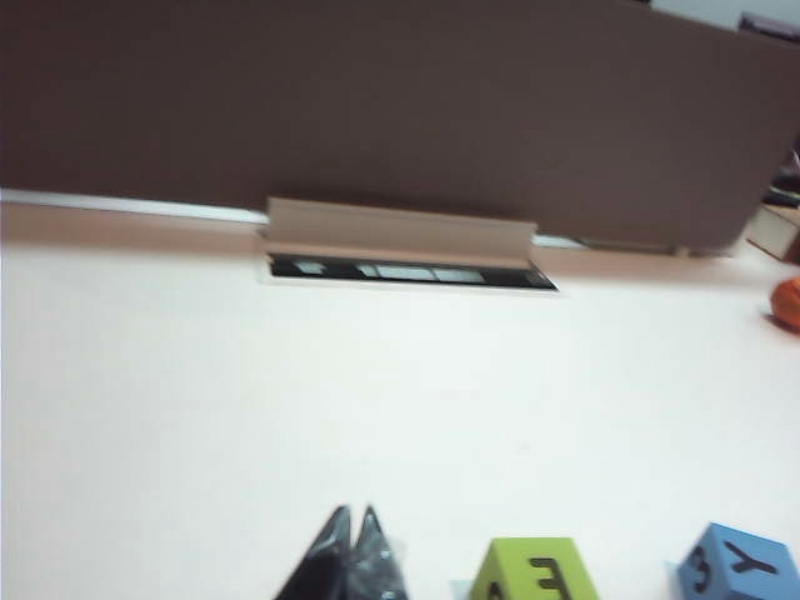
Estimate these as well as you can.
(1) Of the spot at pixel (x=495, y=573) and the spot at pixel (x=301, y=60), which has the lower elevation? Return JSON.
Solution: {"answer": "spot at pixel (x=495, y=573)"}
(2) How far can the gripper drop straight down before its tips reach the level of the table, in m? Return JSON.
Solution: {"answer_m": 0.234}
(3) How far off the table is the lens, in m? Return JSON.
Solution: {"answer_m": 0.314}
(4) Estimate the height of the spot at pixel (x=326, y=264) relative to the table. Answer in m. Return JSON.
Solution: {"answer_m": 0.000}
